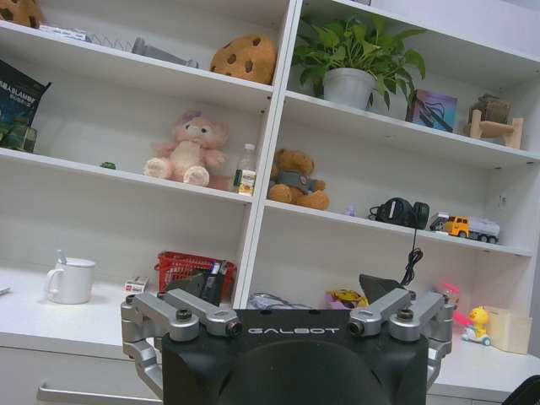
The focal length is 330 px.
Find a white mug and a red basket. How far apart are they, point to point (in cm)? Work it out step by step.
White mug: at (72, 280), depth ≈ 76.6 cm
Red basket: at (190, 268), depth ≈ 100.0 cm
Offset across the image ≈ 22.4 cm
Depth offset = 100.0 - 76.6 = 23.4 cm
Distance = √(offset across the image² + depth offset²) = √(22.4² + 23.4²) = 32.4 cm
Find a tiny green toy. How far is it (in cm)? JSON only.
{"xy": [106, 165], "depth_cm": 96.8}
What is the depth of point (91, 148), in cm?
113.6
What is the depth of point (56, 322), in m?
0.653
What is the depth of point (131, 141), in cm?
115.7
